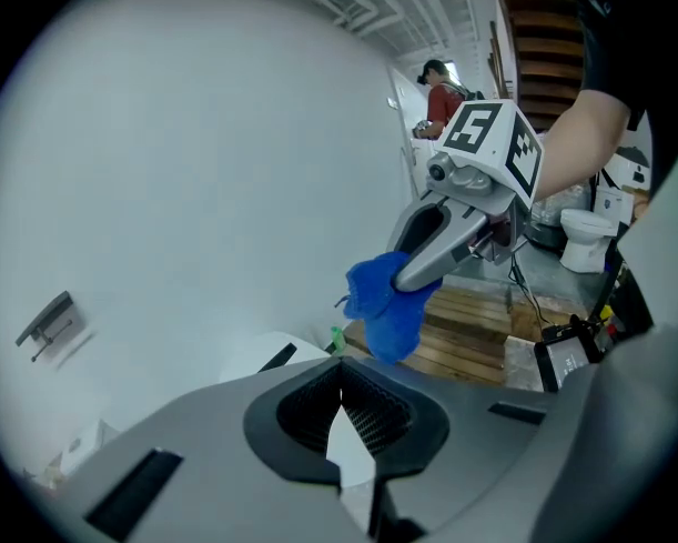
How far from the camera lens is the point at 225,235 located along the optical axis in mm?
569

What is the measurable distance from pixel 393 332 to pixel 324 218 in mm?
835

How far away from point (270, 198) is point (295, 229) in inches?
7.41

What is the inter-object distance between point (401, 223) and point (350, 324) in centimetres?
115.4

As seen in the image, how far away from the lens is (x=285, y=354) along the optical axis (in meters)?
0.592

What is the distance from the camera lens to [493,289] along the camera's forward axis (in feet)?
3.059

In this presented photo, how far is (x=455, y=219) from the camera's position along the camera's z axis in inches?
5.12

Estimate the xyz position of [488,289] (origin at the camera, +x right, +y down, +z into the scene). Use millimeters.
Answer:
(1067, 128, 958)

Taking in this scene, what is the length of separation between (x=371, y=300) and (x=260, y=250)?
650 millimetres

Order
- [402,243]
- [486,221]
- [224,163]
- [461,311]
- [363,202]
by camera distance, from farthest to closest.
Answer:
1. [363,202]
2. [461,311]
3. [224,163]
4. [402,243]
5. [486,221]

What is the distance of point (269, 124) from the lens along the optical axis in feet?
1.925

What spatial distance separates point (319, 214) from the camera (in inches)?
34.59

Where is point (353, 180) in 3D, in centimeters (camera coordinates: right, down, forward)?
(9.5, -60.6, 103.4)

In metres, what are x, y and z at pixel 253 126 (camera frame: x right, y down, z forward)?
(-0.368, -0.624, 0.541)

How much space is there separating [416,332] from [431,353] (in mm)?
912

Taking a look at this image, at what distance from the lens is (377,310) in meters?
0.162

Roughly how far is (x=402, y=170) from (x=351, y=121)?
32.09 inches

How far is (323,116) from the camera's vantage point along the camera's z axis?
2.540 feet

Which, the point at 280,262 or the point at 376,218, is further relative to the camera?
the point at 376,218

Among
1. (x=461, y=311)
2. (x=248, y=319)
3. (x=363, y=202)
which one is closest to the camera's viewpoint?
(x=248, y=319)

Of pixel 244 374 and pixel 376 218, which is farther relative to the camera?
pixel 376 218

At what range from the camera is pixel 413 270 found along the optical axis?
0.147 metres
